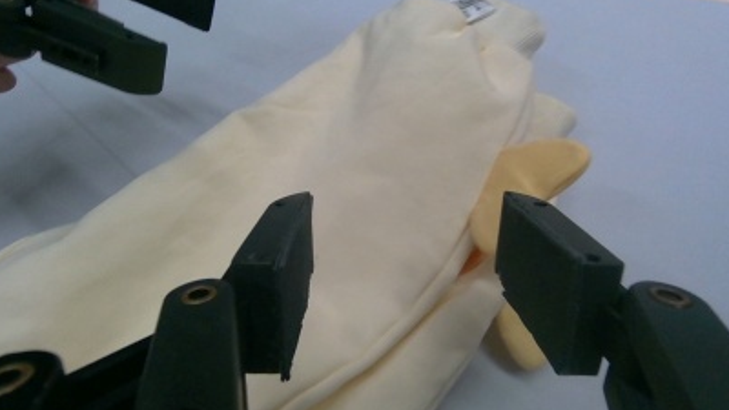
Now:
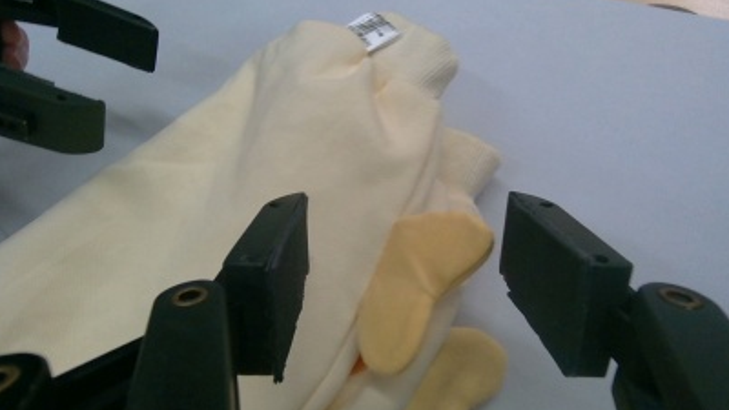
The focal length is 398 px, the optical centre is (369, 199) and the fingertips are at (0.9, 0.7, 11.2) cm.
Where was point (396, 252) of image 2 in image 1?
[503, 172]
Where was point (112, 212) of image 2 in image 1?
[243, 147]
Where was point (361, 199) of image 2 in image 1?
[471, 133]
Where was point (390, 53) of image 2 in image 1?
[488, 24]
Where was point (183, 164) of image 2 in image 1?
[303, 111]
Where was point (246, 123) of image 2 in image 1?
[359, 78]
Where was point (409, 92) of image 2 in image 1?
[507, 52]
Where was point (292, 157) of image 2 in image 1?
[411, 99]
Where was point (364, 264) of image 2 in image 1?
[472, 184]
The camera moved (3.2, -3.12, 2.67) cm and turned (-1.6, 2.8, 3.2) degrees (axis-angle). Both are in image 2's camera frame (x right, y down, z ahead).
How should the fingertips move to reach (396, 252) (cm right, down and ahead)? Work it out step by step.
Match in image 1: (503, 172)
Lens distortion: small
Corrected for the turn = (503, 172) rotated by (1.6, -2.8, -3.2) degrees = (480, 154)
Shift in y = 154 - 252 = -98 px
Pixels from centre = 154 - 199 = -45 px
Depth = (focal length · move down - pixels from centre · move ahead) / shift = (398 · (-3.12) - (-45) · 2.67) / (-98) = (-1241.76 - (-120.15)) / (-98) = -1121.61 / (-98) = 11.4 cm
Right of the camera = (x - centre x) · depth / focal length = (396 - 369) · 11.4 / 398 = 0.8 cm
Down from the camera = (y - centre y) · depth / focal length = (252 - 199) · 11.4 / 398 = 1.5 cm
From the fingertips = (right, down, depth) - fingertips = (0.8, 1.5, 11.4) - (0.9, 0.7, 11.2) = (-0.1, 0.8, 0.2) cm
Between the fingers? yes
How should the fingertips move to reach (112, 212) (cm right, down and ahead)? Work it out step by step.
Match in image 1: (243, 147)
Lens distortion: small
Corrected for the turn = (243, 147) rotated by (1.6, -2.8, -3.2) degrees = (218, 142)
Shift in x = 218 - 112 = 106 px
Pixels from centre = 218 - 369 = -151 px
Depth = (focal length · move right - pixels from centre · move ahead) / shift = (398 · 3.2 - (-151) · 2.67) / 106 = (1273.6 - (-403.17)) / 106 = 1676.77 / 106 = 15.8 cm
Right of the camera = (x - centre x) · depth / focal length = (112 - 369) · 15.8 / 398 = -10.2 cm
Down from the camera = (y - centre y) · depth / focal length = (212 - 199) · 15.8 / 398 = 0.5 cm
From the fingertips = (right, down, depth) - fingertips = (-10.2, 0.5, 15.8) - (0.9, 0.7, 11.2) = (-11.1, -0.2, 4.6) cm
Between the fingers? no
